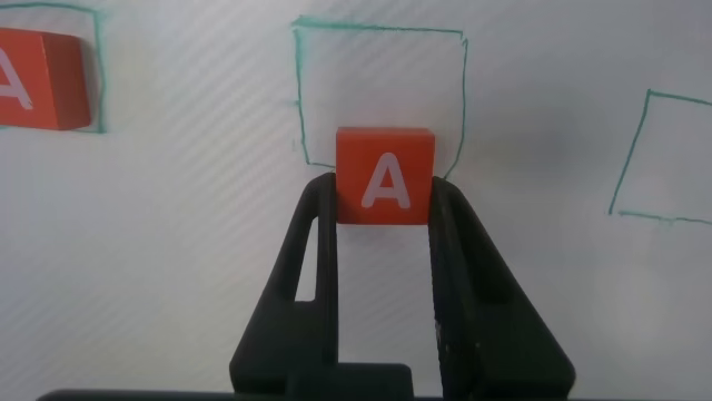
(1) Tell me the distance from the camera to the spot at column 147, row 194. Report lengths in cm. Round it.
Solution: 14 centimetres
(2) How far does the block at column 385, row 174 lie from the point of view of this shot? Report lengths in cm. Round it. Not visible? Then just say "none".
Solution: 11 centimetres
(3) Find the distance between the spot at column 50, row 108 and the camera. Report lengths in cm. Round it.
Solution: 11 centimetres
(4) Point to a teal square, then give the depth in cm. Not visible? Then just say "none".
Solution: column 378, row 77, 12 centimetres
